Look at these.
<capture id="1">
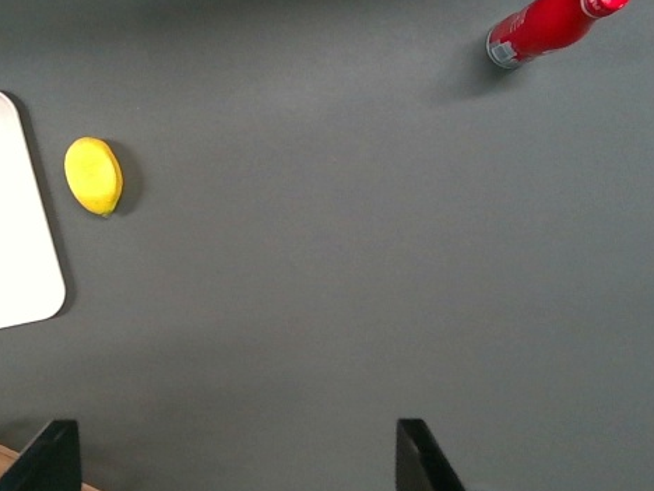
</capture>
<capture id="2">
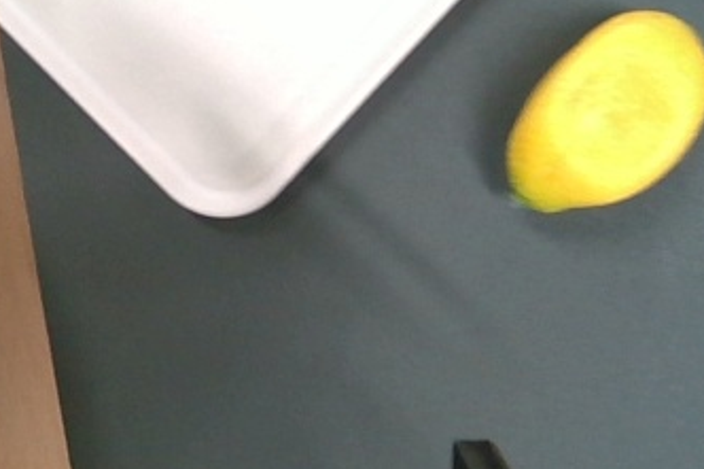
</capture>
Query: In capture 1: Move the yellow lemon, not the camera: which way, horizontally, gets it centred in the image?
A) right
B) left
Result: A
